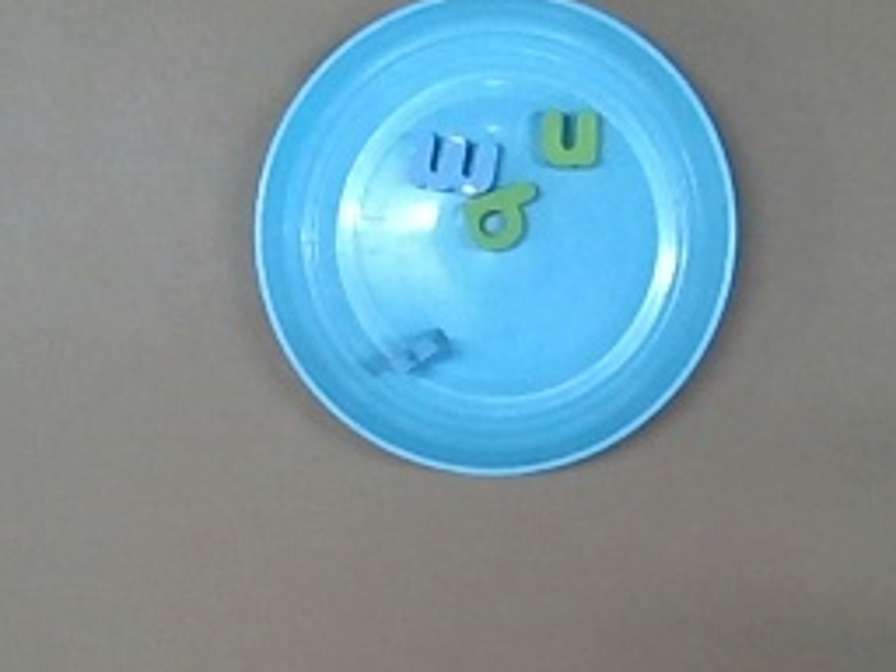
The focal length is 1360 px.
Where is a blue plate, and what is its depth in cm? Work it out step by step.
Location: (495, 190)
Endpoints: (257, 232), (733, 232)
Apparent size = 733 - 257 = 476 px
Physical size ~ 19.8 cm
Depth = focal length * physical size / apparent size = 1360 * 19.8 / 476 = 56.6 cm
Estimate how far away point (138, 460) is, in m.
0.609
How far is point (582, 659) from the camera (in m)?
0.607
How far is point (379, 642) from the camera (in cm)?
61.2
